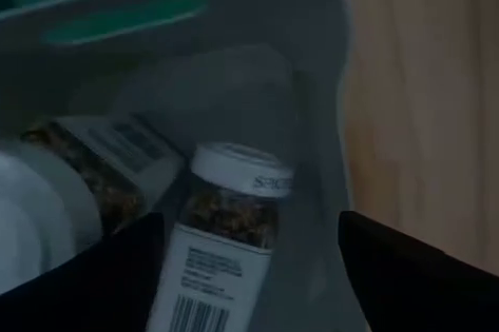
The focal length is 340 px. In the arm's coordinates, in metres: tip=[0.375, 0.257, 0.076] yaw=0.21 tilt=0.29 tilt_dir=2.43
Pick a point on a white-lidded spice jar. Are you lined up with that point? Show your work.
White-lidded spice jar: pixel (223, 237)
Going straight down, the gripper lands at: (264, 211)
Error right in the image ≈ -0.014 m
Error up in the image ≈ -0.009 m
Image right, in the arm's axes = (cos(yaw), sin(yaw)) = (cos(0.21), sin(0.21)) = (0.978, 0.208)
Image up, in the arm's axes = (-sin(yaw), cos(yaw)) = (-0.208, 0.978)
Move = error right * image right + error up * image up = -0.014 * (0.978, 0.208) + (-0.009) * (-0.208, 0.978) = (-0.012, -0.012) m
Target = tip + move = (0.375, 0.257) + (-0.012, -0.012) = (0.363, 0.245) m
Distance to move = sqrt((-0.012)^2 + (-0.012)^2) = 0.017 m
Lined up (within 0.02 m)? 0.017 < 0.02, so yes
